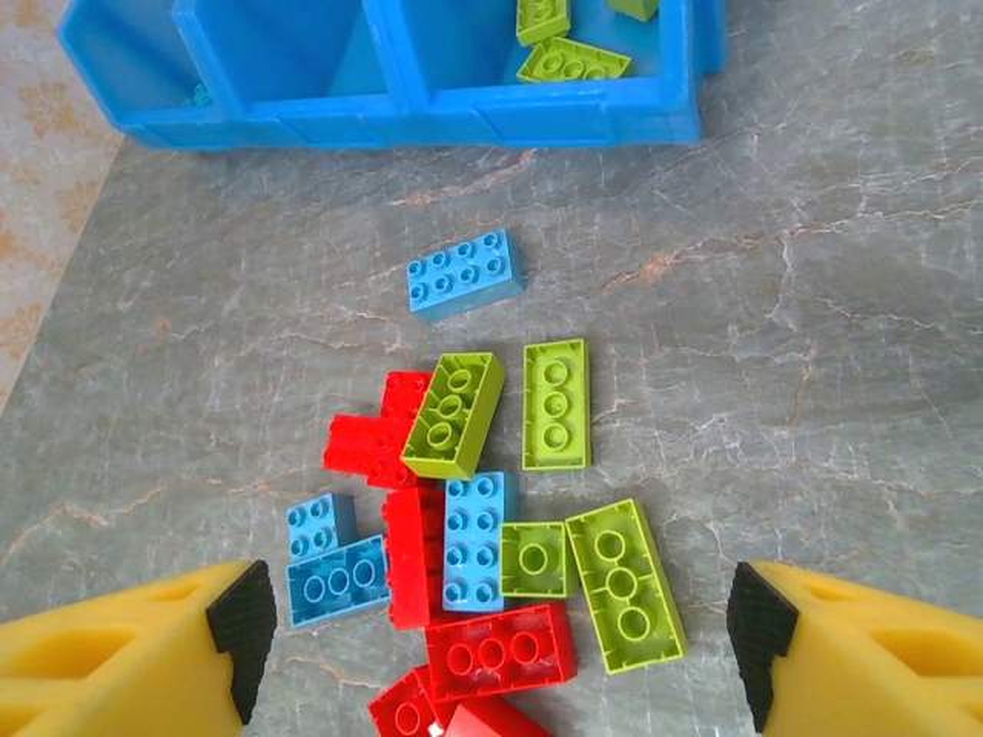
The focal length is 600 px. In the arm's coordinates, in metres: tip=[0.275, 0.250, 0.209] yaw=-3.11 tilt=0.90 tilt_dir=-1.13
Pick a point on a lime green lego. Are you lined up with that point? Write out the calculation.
Lime green lego: at (558, 367)
Spot straight below the gripper: (698, 582)
Error right in the picture ≈ -0.056 m
Error up in the picture ≈ 0.102 m
Picture right, in the arm's axes = (cos(yaw), sin(yaw)) = (cos(-3.11), sin(-3.11)) = (-1.000, -0.032)
Picture up, in the arm's axes = (-sin(yaw), cos(yaw)) = (0.032, -1.000)
Move = error right × picture right + error up × picture up = -0.056 × (-1.000, -0.032) + 0.102 × (0.032, -1.000) = (0.059, -0.100) m
New position = tip + move = (0.275, 0.250) + (0.059, -0.100) = (0.334, 0.150) m
Length of the move = √(0.059² + (-0.100)²) = 0.116 m
Lined up (within 0.02 m)? 0.116 ≥ 0.02, so no
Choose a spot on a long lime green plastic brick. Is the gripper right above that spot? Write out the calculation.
Long lime green plastic brick: at (622, 576)
Spot straight below the gripper: (698, 582)
Error right in the picture ≈ -0.028 m
Error up in the picture ≈ 0.002 m
Picture right, in the arm's axes = (cos(yaw), sin(yaw)) = (cos(-3.11), sin(-3.11)) = (-1.000, -0.032)
Picture up, in the arm's axes = (-sin(yaw), cos(yaw)) = (0.032, -1.000)
Move = error right × picture right + error up × picture up = -0.028 × (-1.000, -0.032) + 0.002 × (0.032, -1.000) = (0.028, -0.001) m
New position = tip + move = (0.275, 0.250) + (0.028, -0.001) = (0.303, 0.249) m
Length of the move = √(0.028² + (-0.001)²) = 0.028 m
Lined up (within 0.02 m)? 0.028 ≥ 0.02, so no
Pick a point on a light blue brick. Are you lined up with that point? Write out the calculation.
Light blue brick: at (469, 275)
Spot straight below the gripper: (698, 582)
Error right in the picture ≈ -0.101 m
Error up in the picture ≈ 0.159 m
Picture right, in the arm's axes = (cos(yaw), sin(yaw)) = (cos(-3.11), sin(-3.11)) = (-1.000, -0.032)
Picture up, in the arm's axes = (-sin(yaw), cos(yaw)) = (0.032, -1.000)
Move = error right × picture right + error up × picture up = -0.101 × (-1.000, -0.032) + 0.159 × (0.032, -1.000) = (0.106, -0.156) m
New position = tip + move = (0.275, 0.250) + (0.106, -0.156) = (0.381, 0.094) m
Length of the move = √(0.106² + (-0.156)²) = 0.189 m
Lined up (within 0.02 m)? 0.189 ≥ 0.02, so no
